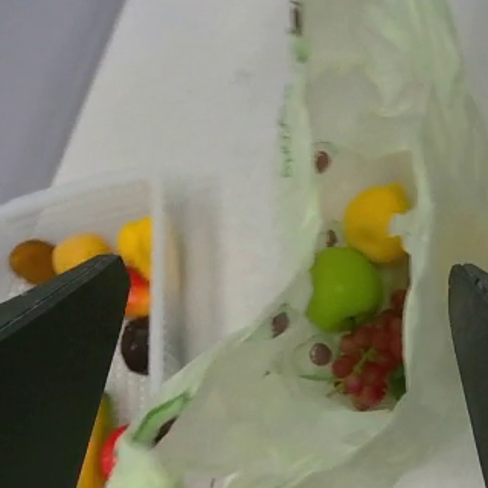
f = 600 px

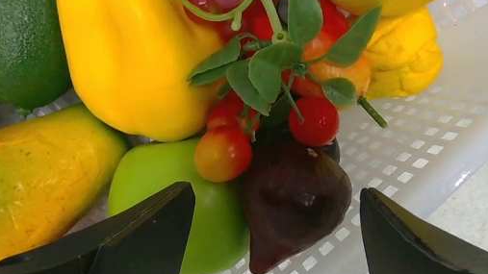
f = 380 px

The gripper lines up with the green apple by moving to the left.
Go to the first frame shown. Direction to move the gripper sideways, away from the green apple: left.
